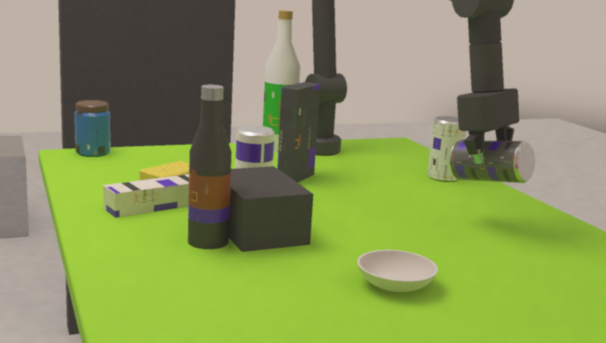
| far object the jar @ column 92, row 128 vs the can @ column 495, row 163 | jar |
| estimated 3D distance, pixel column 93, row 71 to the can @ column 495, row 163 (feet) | 5 |
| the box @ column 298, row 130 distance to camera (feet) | 5 |
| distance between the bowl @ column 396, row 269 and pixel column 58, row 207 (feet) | 2 |
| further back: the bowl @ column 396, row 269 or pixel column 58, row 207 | pixel column 58, row 207 |
